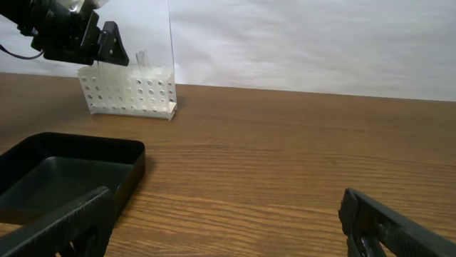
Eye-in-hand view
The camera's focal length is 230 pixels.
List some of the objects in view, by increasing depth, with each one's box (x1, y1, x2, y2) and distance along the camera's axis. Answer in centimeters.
black plastic bin: [0, 133, 145, 225]; 34.4 cm
white perforated basket: [78, 63, 177, 120]; 45.1 cm

